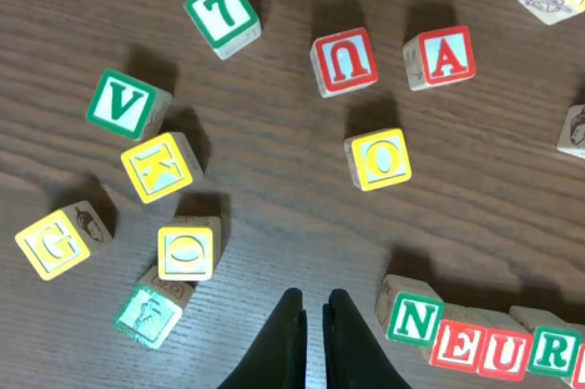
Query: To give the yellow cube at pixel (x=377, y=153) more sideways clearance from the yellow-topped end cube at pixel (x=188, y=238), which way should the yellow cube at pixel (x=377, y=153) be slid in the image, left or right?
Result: right
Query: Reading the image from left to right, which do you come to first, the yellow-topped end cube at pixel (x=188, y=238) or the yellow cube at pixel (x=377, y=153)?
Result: the yellow-topped end cube
